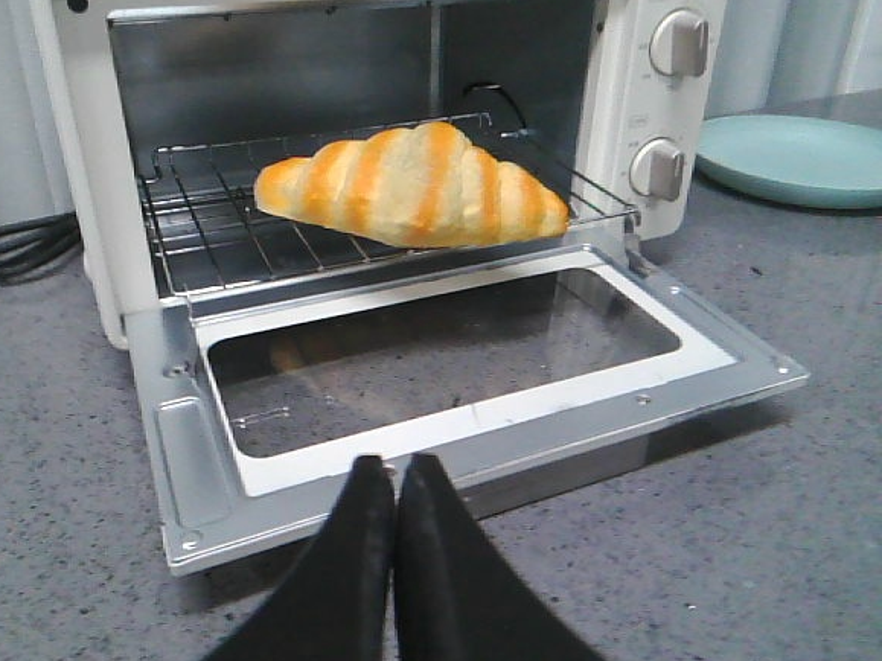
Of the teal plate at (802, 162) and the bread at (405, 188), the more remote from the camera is the teal plate.
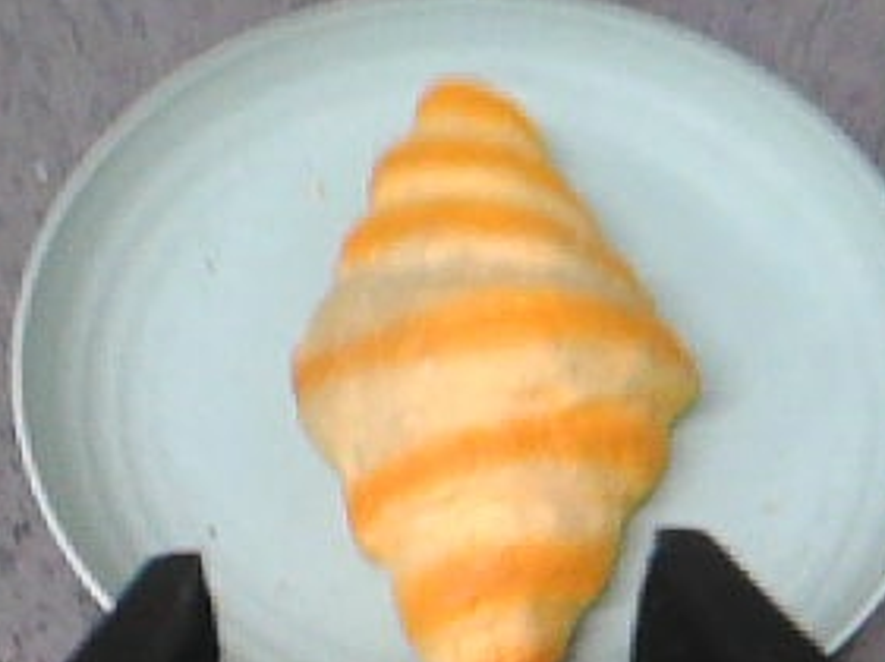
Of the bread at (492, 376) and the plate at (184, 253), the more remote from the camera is the plate.
